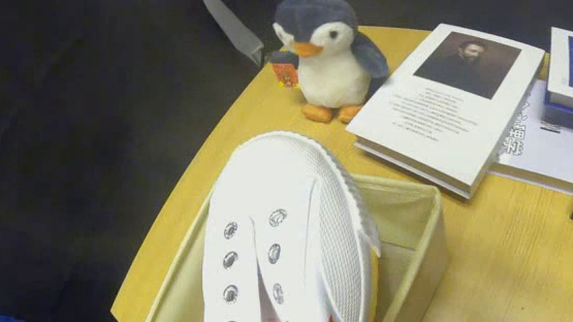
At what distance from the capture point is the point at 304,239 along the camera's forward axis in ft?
0.425

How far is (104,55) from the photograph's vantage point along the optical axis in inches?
30.98

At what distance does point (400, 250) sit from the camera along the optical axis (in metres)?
0.341

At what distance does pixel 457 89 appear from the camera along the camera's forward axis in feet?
1.254

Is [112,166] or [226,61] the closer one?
[112,166]

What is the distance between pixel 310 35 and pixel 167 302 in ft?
1.195

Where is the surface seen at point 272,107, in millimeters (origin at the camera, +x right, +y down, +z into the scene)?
(-29, -117, 639)

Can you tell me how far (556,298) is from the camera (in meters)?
0.241

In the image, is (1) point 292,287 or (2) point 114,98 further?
(2) point 114,98

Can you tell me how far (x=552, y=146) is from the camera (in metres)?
0.314

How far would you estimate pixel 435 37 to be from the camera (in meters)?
0.466

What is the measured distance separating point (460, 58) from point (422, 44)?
0.238ft

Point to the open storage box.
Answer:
(419,238)

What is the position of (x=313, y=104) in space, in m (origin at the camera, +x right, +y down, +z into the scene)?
(0.039, -0.104, 0.533)

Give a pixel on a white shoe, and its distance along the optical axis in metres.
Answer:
(280, 264), 0.130 metres

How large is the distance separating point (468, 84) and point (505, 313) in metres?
0.318

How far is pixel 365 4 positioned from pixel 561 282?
70.0 cm

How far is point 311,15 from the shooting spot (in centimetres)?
37.5

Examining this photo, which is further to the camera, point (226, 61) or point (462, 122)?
point (226, 61)
